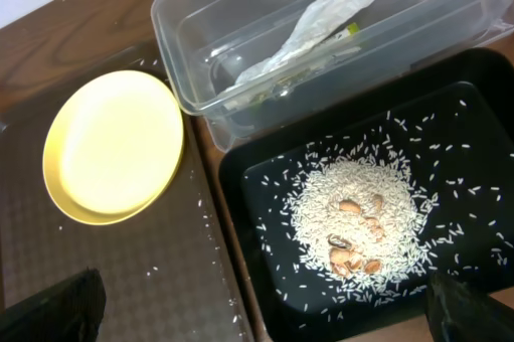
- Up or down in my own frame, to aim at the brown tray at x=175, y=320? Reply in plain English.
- Should be down.
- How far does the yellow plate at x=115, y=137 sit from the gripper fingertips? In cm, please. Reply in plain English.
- About 35.4 centimeters straight-line.
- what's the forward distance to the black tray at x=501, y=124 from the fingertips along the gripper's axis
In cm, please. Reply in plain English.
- Close to 21.7 centimeters.
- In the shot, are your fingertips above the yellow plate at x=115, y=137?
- No.
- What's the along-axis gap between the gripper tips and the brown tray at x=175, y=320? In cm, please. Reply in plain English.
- Around 16.6 centimeters forward.
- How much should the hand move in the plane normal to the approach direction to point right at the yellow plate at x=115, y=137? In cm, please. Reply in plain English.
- Shift 17.7 centimeters left and 4.5 centimeters down.
